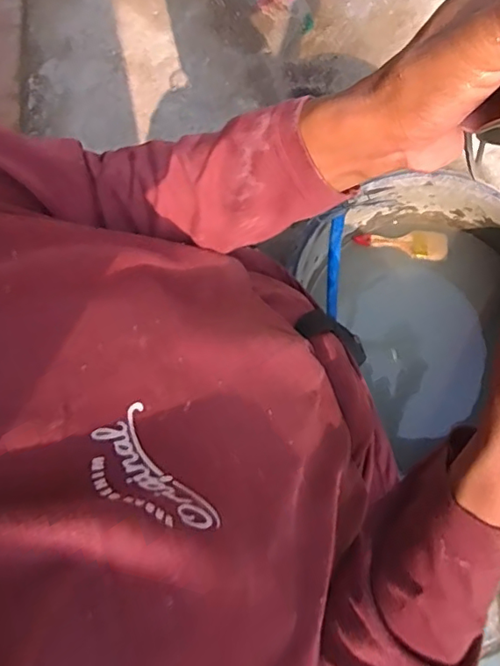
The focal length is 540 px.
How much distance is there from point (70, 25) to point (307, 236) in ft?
4.43

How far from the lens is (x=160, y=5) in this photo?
1658mm

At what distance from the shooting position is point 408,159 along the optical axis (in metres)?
0.26

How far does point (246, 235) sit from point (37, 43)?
67.13 inches

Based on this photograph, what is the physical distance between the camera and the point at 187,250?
0.34 metres

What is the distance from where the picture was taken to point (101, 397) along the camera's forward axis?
0.25 metres

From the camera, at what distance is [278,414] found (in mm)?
362

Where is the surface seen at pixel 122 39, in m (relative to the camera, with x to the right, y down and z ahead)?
(-0.387, -0.931, 1.628)

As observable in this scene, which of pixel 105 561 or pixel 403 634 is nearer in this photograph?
pixel 105 561

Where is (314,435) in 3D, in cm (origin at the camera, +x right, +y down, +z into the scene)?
(5.0, 6.2, 39.3)

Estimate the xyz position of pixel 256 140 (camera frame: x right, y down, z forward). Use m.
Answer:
(0.005, -0.109, 0.286)

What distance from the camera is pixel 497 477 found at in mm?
267

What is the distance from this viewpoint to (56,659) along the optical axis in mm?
210

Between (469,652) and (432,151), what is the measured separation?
279 millimetres

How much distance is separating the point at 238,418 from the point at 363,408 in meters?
0.18

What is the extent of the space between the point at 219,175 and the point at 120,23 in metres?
1.66

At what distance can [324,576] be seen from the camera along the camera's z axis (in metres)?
0.33

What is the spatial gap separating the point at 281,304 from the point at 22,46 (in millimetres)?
1625

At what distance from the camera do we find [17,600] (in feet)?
0.67
